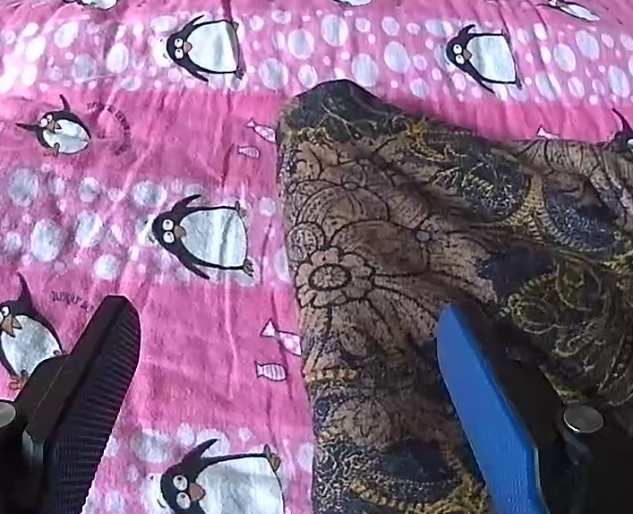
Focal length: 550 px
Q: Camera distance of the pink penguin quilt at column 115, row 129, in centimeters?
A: 31.6cm
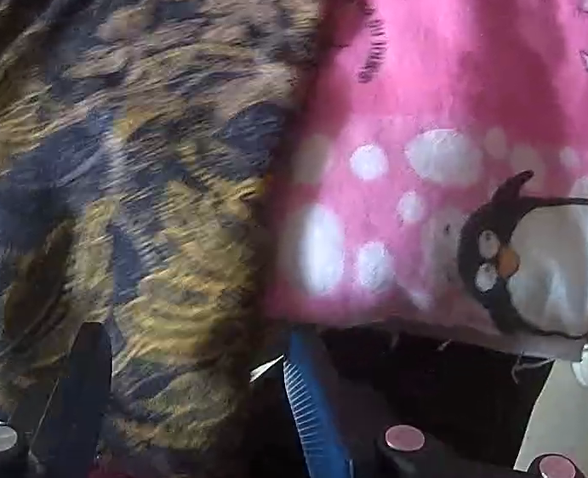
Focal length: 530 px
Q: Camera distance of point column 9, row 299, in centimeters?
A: 15.6cm
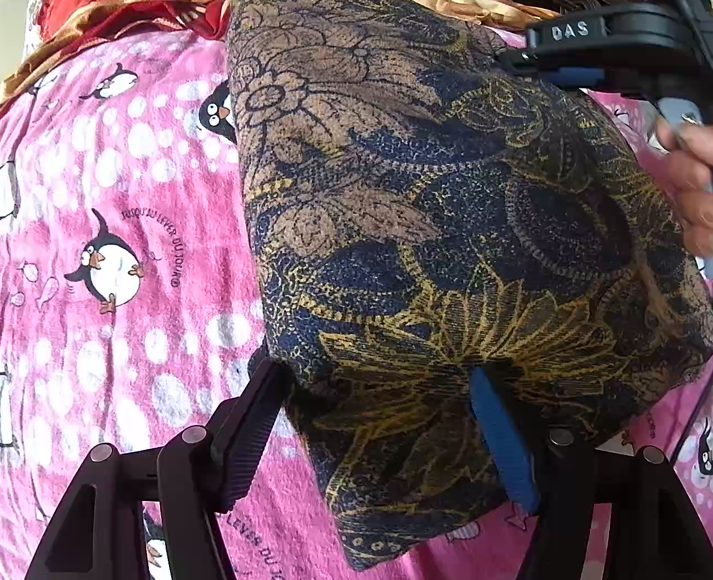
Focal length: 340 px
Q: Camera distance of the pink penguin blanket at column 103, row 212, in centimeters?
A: 14.2cm
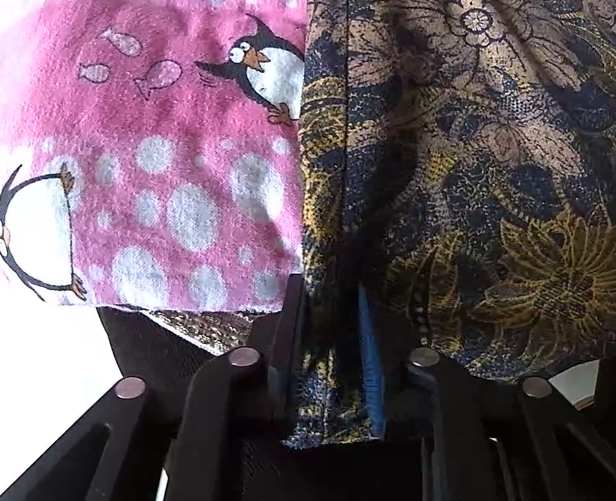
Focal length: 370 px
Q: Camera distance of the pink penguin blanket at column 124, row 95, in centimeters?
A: 11.8cm
